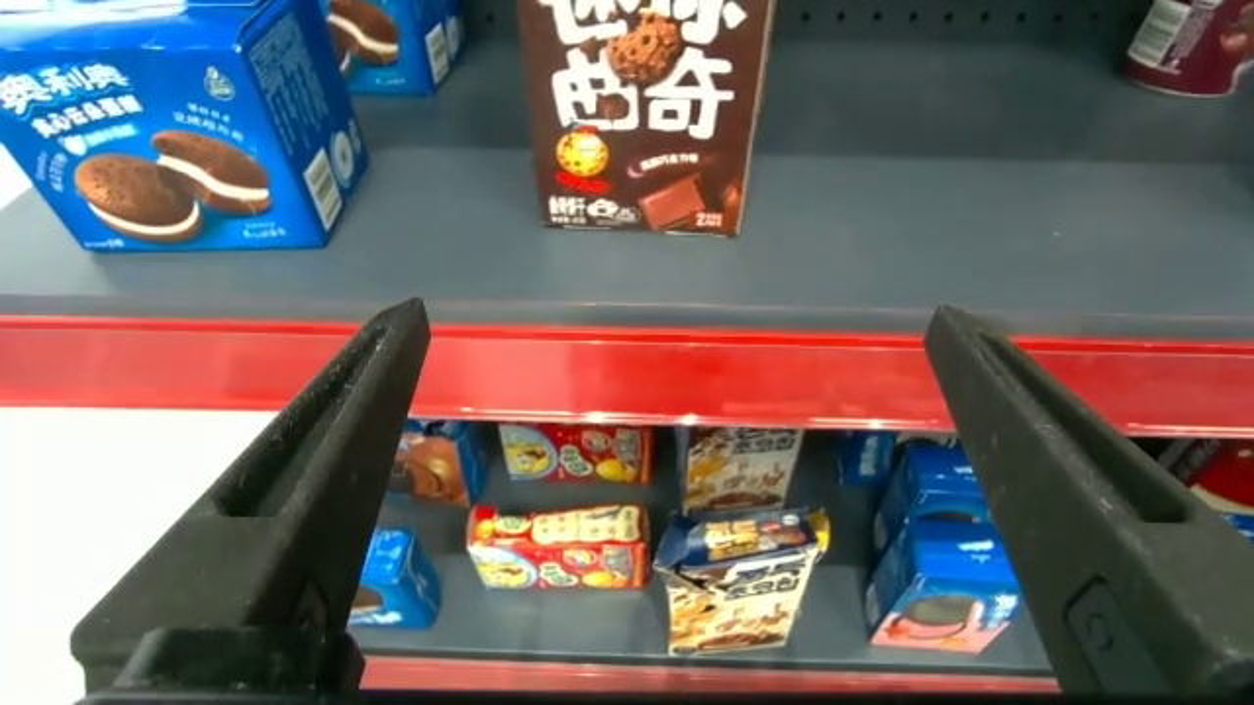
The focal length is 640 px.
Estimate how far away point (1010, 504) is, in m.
0.10
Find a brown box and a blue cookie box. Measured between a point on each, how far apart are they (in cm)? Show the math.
Brown box: pixel (647, 67), depth ≈ 23.6 cm
Blue cookie box: pixel (947, 561), depth ≈ 47.0 cm
Offset across the image ≈ 34.2 cm
Depth offset = 47.0 − 23.6 = 23.4 cm
Total distance = √(offset across the image² + depth offset²) = √(34.2² + 23.4²) = 41.4 cm
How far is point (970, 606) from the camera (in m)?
0.48
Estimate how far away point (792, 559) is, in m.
0.45
